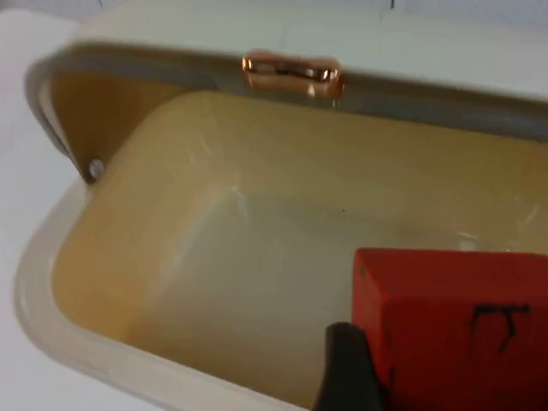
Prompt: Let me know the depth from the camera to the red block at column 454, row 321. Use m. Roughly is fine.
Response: 0.10 m

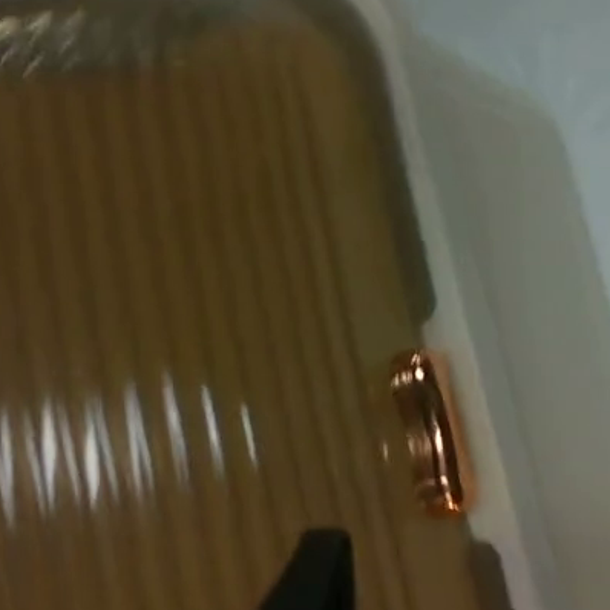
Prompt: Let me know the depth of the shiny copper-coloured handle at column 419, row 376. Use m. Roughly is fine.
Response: 0.25 m

